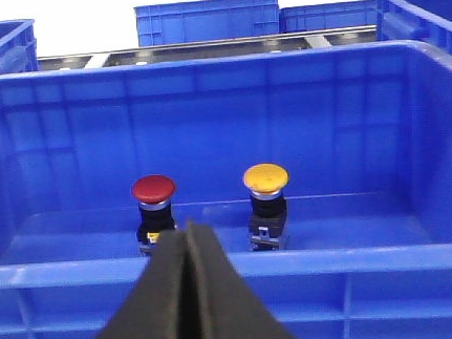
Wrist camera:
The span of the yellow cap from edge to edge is 3.9 centimeters.
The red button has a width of 3.9 centimeters.
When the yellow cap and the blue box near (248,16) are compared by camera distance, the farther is the blue box.
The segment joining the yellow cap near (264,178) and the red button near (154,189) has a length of 9.7 centimeters.
